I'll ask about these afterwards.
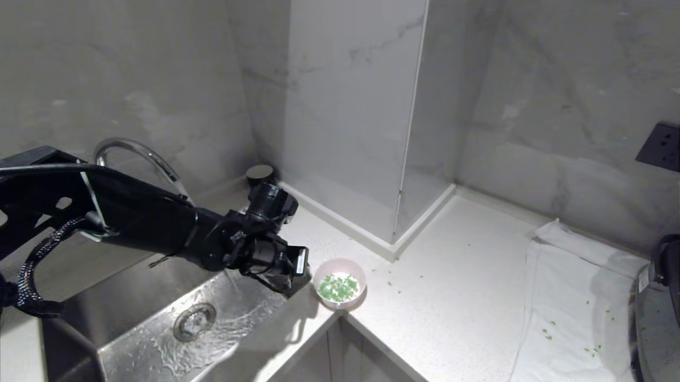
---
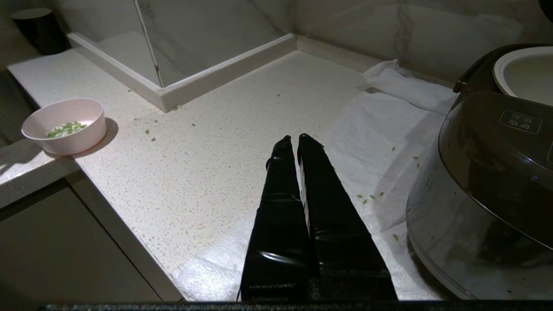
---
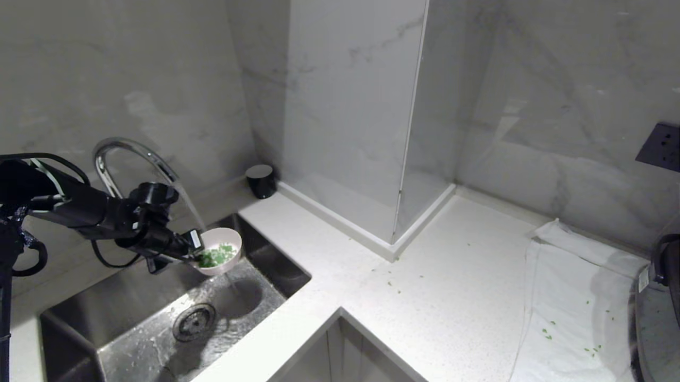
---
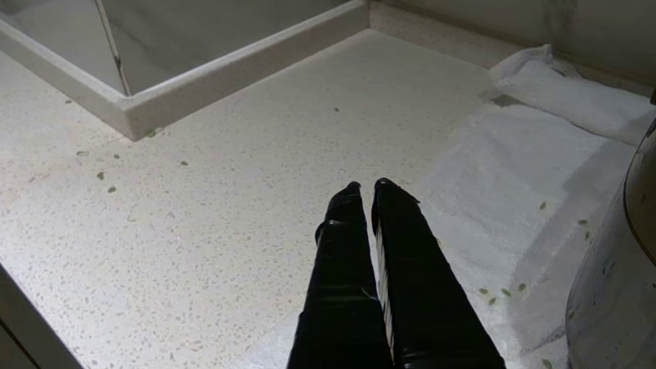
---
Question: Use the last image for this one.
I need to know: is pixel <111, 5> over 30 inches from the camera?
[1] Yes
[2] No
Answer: [2]

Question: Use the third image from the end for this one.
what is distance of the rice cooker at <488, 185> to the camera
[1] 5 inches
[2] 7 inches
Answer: [2]

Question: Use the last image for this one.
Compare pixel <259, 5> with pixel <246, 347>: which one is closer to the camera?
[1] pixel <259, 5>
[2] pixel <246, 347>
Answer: [2]

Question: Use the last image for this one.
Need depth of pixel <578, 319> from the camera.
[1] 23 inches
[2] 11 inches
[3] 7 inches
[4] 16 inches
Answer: [2]

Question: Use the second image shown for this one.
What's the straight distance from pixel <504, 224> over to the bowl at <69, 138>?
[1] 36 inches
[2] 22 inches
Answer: [2]

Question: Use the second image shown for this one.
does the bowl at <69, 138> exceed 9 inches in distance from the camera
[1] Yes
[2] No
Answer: [1]

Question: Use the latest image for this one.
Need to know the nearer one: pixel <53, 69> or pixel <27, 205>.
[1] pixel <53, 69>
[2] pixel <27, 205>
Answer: [2]

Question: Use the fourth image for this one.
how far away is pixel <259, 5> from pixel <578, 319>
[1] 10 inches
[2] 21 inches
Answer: [2]

